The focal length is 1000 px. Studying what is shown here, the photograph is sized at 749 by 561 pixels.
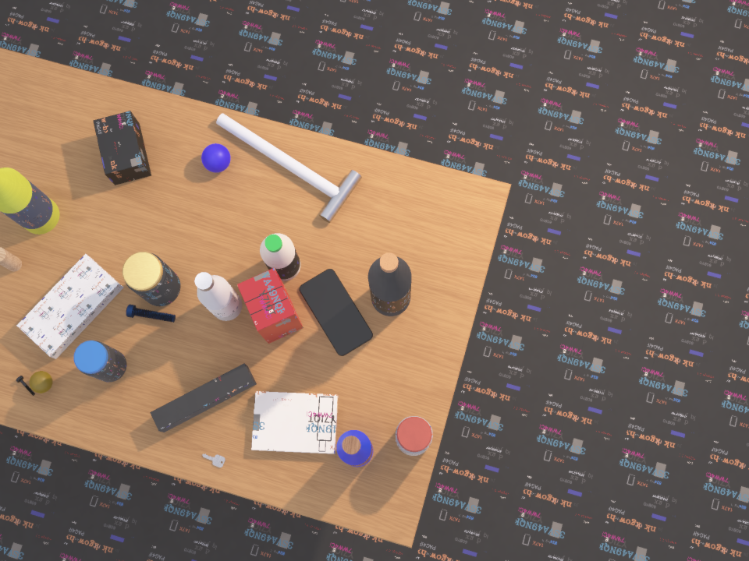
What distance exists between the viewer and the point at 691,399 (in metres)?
2.470

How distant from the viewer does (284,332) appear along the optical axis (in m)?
1.871

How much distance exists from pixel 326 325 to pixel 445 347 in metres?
0.230

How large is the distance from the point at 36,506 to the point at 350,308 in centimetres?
108.3

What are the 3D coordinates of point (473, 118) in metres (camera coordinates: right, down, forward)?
(0.263, -0.427, 2.637)

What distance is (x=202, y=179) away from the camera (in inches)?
77.94

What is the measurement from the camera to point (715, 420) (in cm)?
245.8

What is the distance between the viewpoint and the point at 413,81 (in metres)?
2.664

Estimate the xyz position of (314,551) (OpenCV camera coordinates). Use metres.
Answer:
(-0.146, 0.656, 2.418)

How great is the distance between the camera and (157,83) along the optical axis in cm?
268.1

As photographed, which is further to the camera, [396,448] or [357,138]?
[357,138]

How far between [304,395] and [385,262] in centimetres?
37.3

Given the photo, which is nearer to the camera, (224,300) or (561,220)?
(224,300)

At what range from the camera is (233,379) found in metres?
1.850

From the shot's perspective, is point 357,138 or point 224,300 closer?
point 224,300

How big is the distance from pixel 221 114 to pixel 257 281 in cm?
40.2

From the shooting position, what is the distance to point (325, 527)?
95.63 inches
